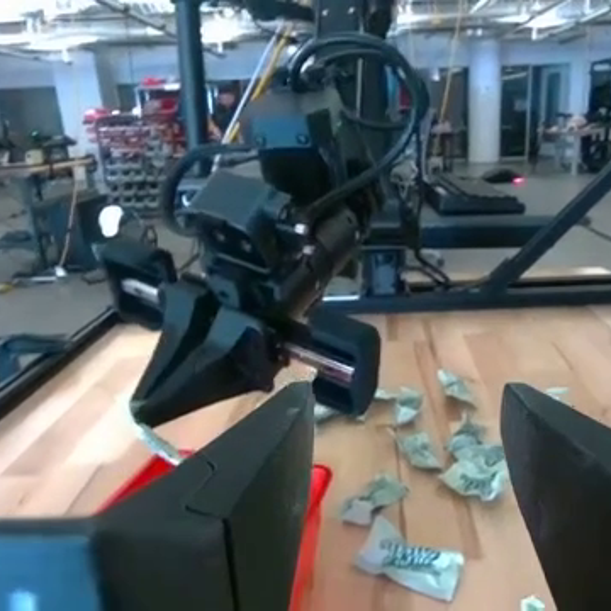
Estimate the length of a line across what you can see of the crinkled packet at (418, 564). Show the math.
Physical size ~ 5.5 cm
Edge pixels: (367, 541), (457, 582)
Size in the image = sqrt((457 - 367)**2 + (582 - 541)**2) = 99 px
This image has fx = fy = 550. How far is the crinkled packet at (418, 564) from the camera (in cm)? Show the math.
Distance = focal length * physical size / size in the image = 550 * 5.5 / 99 = 30.6 cm
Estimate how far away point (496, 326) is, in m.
0.632
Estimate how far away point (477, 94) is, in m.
3.463
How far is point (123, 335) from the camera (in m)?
0.657
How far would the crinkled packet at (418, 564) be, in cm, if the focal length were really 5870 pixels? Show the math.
Distance = focal length * physical size / size in the image = 5870 * 5.5 / 99 = 326.1 cm
